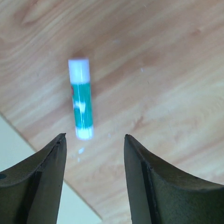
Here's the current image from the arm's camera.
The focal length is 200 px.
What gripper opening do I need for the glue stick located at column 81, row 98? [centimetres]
1.9 cm
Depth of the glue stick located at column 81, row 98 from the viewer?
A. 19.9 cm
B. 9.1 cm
A. 19.9 cm
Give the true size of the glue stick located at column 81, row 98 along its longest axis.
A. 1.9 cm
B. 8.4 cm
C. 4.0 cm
B. 8.4 cm
